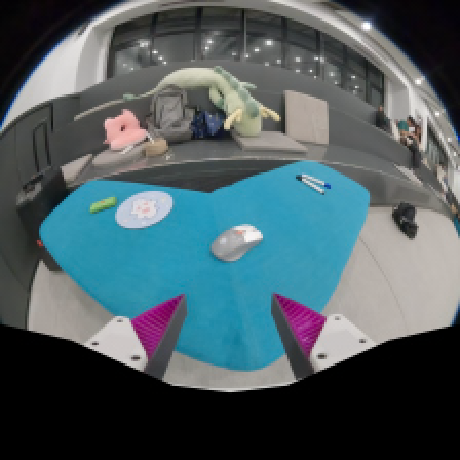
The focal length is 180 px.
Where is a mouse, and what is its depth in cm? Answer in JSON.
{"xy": [237, 243], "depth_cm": 38.6}
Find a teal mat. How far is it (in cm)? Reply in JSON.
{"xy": [196, 278], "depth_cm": 35.4}
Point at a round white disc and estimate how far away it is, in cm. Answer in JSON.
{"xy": [144, 208], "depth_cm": 52.3}
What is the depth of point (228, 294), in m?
0.33
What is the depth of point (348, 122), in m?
1.32
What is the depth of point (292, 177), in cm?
72.9
